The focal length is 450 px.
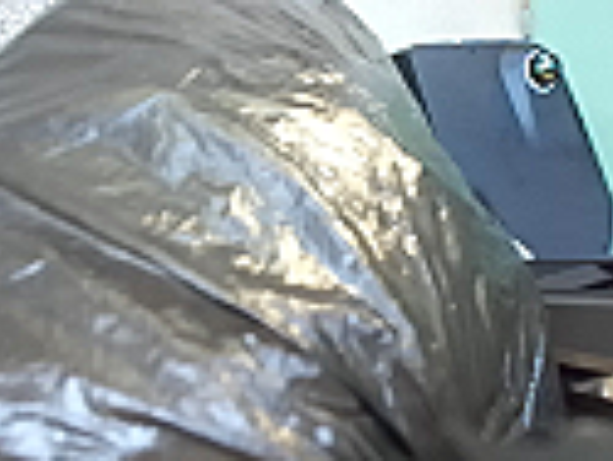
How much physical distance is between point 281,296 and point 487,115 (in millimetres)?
526

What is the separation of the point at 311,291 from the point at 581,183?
1.977ft

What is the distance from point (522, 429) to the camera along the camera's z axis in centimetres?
14.3

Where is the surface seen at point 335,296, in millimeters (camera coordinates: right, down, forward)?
(8, 17, 116)

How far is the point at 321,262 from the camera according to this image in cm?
11.8

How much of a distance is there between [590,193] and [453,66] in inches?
9.99

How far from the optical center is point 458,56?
21.86 inches

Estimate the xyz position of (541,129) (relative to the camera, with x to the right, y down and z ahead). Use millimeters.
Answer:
(306, -131, 581)

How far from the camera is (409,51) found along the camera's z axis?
0.527 metres

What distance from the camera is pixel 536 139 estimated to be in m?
0.576

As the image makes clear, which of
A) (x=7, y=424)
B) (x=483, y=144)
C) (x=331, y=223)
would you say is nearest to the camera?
(x=7, y=424)

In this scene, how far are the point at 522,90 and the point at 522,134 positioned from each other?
0.056 m

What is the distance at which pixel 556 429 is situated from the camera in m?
0.159

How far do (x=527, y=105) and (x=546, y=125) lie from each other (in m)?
0.041

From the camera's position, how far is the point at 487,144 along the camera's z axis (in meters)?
0.549

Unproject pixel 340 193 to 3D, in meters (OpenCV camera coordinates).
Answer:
(0.010, -0.011, 0.129)

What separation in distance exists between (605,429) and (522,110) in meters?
0.480

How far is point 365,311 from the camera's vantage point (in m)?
0.116

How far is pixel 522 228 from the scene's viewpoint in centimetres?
51.6

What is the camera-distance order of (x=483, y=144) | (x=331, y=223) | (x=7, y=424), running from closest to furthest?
(x=7, y=424) → (x=331, y=223) → (x=483, y=144)

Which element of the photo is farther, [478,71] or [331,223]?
[478,71]

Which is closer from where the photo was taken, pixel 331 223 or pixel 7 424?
pixel 7 424
